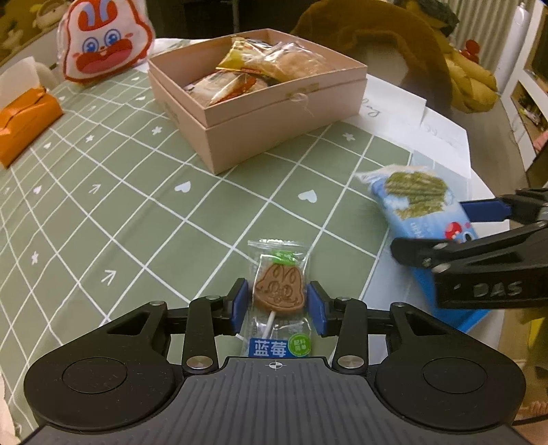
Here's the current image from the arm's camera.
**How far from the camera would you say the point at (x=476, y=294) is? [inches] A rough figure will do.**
about 3 in

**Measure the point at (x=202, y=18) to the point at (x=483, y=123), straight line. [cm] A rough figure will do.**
about 285 cm

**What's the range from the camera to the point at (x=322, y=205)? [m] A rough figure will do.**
about 0.21 m

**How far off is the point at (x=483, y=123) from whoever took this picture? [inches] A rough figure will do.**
about 71 in

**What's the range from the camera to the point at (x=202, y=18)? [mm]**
about 1624 mm

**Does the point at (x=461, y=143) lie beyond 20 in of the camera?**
nope

